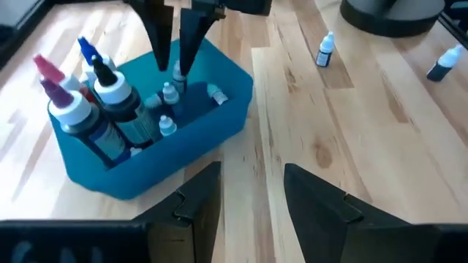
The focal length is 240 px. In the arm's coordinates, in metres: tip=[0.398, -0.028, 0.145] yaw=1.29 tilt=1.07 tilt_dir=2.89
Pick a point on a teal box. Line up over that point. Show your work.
Teal box: at (210, 123)
Going straight down, the gripper lands at: (257, 253)
Offset right in the picture ≈ -0.040 m
Offset up in the picture ≈ 0.105 m
Picture right, in the arm's axes = (cos(yaw), sin(yaw)) = (cos(1.29), sin(1.29)) = (0.277, 0.961)
Picture up, in the arm's axes = (-sin(yaw), cos(yaw)) = (-0.961, 0.277)
Move = offset right · picture right + offset up · picture up = -0.040 · (0.277, 0.961) + 0.105 · (-0.961, 0.277) = (-0.112, -0.009) m
New position = tip + move = (0.398, -0.028) + (-0.112, -0.009) = (0.286, -0.037) m
Length of the move = √((-0.112)² + (-0.009)²) = 0.112 m
Lined up before moving (within 0.02 m)? 0.112 ≥ 0.02, so no
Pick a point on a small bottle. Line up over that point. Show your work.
Small bottle: at (324, 55)
Going straight down, the gripper lands at: (257, 253)
Offset right in the picture ≈ 0.108 m
Offset up in the picture ≈ 0.239 m
Picture right, in the arm's axes = (cos(yaw), sin(yaw)) = (cos(1.29), sin(1.29)) = (0.277, 0.961)
Picture up, in the arm's axes = (-sin(yaw), cos(yaw)) = (-0.961, 0.277)
Move = offset right · picture right + offset up · picture up = 0.108 · (0.277, 0.961) + 0.239 · (-0.961, 0.277) = (-0.200, 0.170) m
New position = tip + move = (0.398, -0.028) + (-0.200, 0.170) = (0.198, 0.142) m
Length of the move = √((-0.200)² + 0.170²) = 0.262 m
Lined up before moving (within 0.02 m)? 0.262 ≥ 0.02, so no
